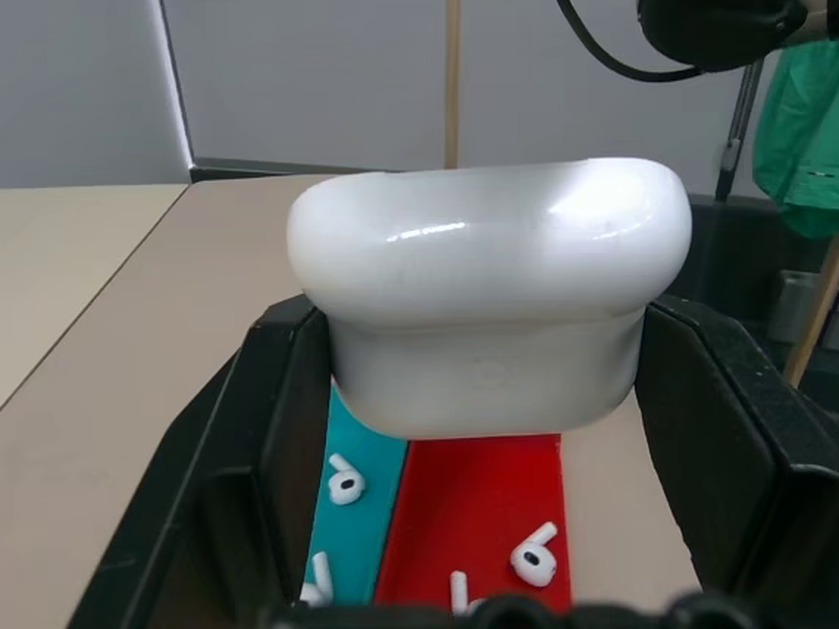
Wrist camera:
Determine the physical width of the earbud at <532, 562>. Report lengths in mm.
15 millimeters
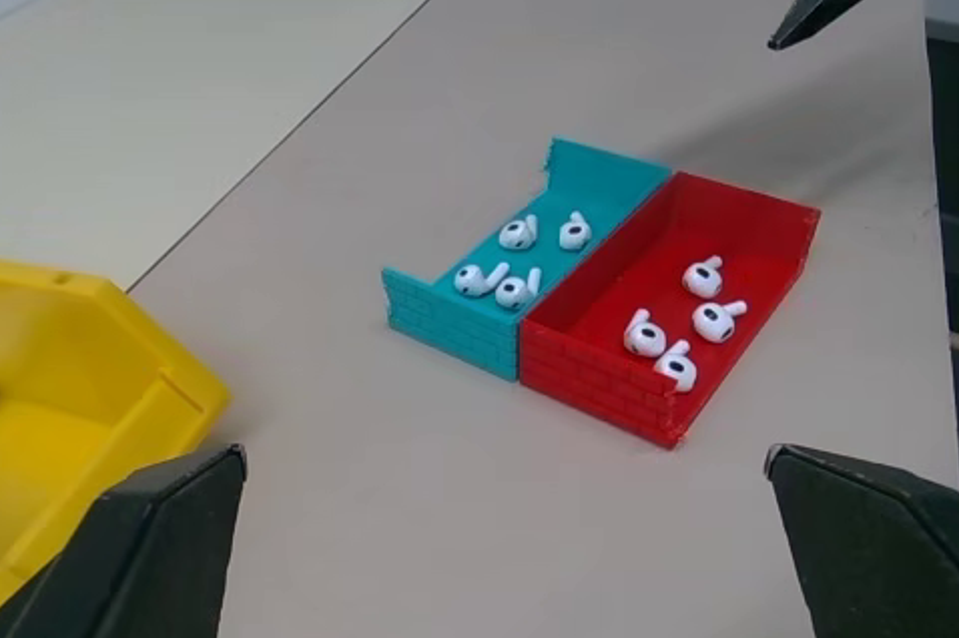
Determine the physical width of the red tray at <697, 219>. Report lengths in mm.
76 millimeters
